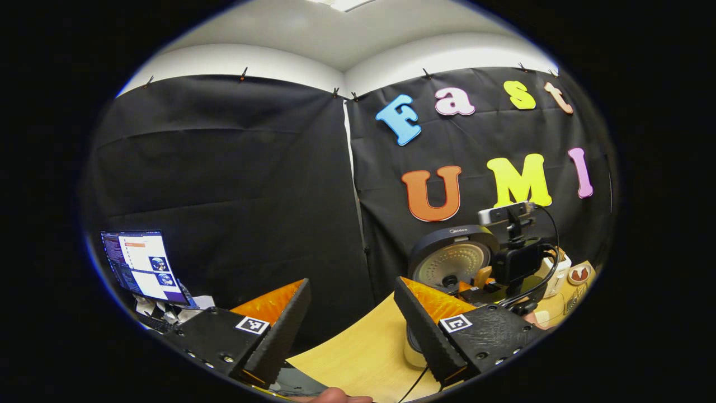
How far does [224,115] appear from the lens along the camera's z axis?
57.0 centimetres

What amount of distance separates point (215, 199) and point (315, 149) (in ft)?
1.93

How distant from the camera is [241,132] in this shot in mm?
639

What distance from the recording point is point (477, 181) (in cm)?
70.8

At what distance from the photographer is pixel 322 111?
97.1cm

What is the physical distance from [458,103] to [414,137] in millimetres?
367

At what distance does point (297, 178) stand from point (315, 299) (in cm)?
70.1

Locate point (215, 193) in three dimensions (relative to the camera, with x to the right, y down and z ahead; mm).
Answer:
(-567, -37, 553)

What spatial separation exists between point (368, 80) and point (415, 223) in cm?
159.4

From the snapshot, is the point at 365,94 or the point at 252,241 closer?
the point at 252,241

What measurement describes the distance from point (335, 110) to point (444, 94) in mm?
712

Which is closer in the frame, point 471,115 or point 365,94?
point 471,115

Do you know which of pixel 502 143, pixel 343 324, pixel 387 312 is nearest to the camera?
pixel 387 312

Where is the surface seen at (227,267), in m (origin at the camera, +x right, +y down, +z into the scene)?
(-0.522, 0.302, 0.541)

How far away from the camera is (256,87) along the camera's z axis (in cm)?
67.2

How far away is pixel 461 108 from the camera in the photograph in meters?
0.72

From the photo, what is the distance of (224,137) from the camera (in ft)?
1.92

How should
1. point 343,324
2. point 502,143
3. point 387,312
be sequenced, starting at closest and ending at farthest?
point 387,312 → point 502,143 → point 343,324

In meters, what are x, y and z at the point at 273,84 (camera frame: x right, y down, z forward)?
(-0.485, -0.784, 0.745)

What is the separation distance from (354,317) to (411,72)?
2081mm

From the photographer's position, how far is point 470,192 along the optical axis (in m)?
0.73

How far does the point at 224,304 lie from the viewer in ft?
1.56

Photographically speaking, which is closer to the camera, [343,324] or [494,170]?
[494,170]
